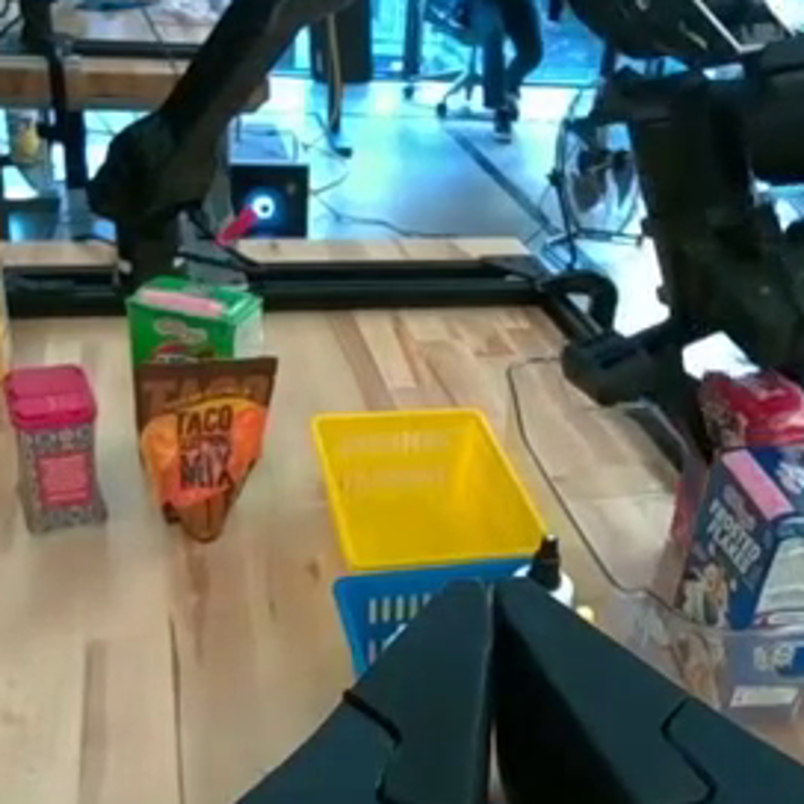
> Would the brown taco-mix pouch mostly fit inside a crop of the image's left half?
yes
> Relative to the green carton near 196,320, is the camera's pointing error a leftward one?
no
